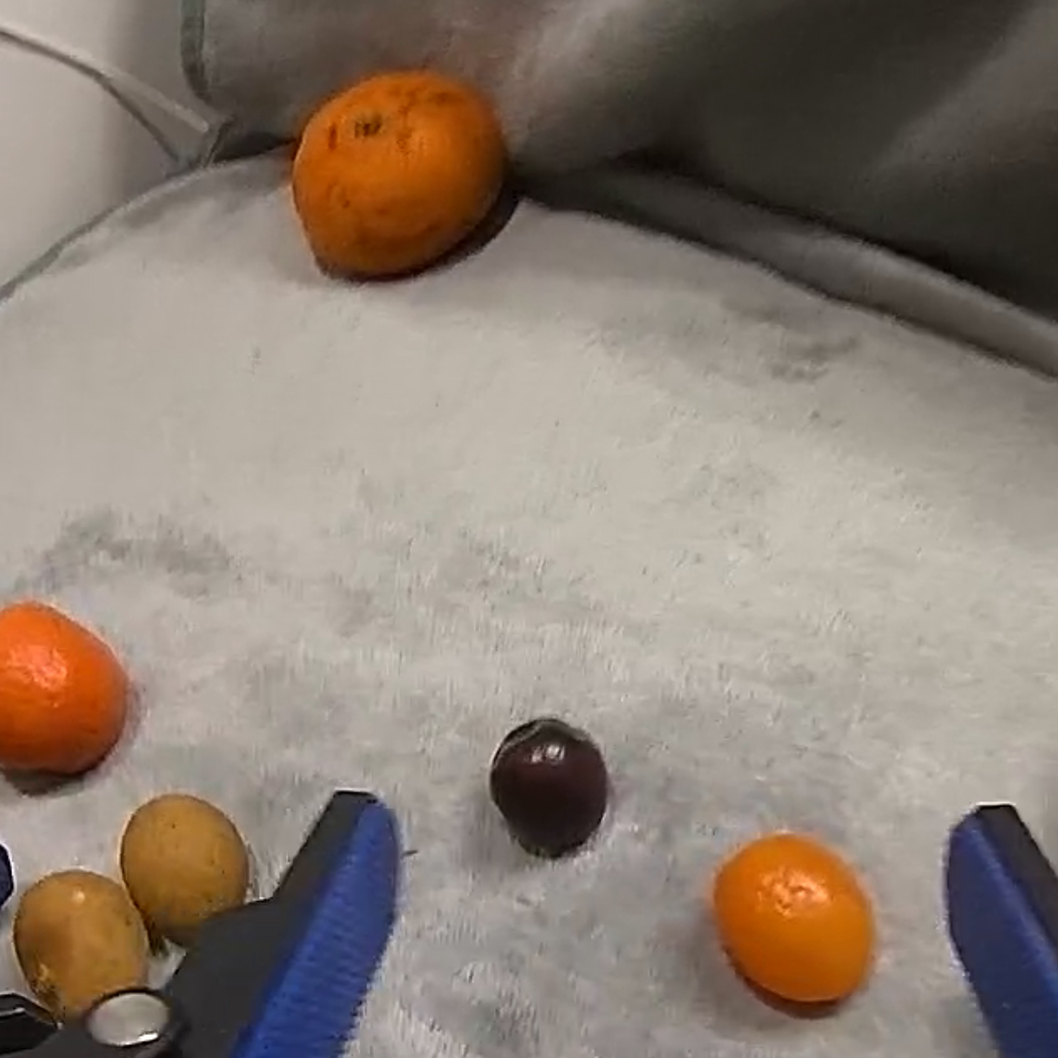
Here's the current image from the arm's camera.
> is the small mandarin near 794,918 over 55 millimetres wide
no
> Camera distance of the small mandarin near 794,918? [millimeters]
about 152 millimetres
